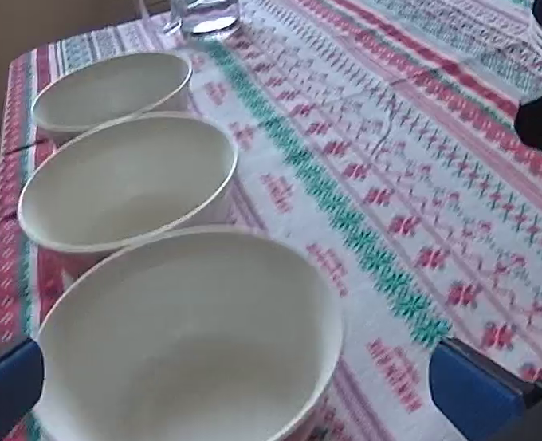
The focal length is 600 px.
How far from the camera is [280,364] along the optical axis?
0.230 m

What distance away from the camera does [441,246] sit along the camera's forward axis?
0.296m

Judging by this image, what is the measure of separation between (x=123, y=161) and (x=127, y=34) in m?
0.325

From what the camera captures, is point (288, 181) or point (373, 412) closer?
point (373, 412)

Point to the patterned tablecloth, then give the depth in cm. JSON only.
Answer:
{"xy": [484, 225], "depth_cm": 30.2}

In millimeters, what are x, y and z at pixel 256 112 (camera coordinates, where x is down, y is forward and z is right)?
(-78, 427, -10)

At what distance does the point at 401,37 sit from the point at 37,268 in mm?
363

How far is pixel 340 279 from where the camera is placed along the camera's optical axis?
0.946 feet

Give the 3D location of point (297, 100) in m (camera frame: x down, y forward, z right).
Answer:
(-0.088, 0.433, 0.020)

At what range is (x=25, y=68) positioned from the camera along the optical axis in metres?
0.573

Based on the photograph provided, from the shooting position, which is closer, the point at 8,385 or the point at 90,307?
the point at 8,385

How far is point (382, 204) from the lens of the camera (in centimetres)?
32.9

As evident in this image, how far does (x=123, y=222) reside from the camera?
32.5 centimetres

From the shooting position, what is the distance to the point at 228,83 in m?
0.472

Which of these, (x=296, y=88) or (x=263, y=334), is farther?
(x=296, y=88)

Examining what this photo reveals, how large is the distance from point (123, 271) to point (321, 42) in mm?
347

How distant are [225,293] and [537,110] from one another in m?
0.139

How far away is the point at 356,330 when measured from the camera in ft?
0.859
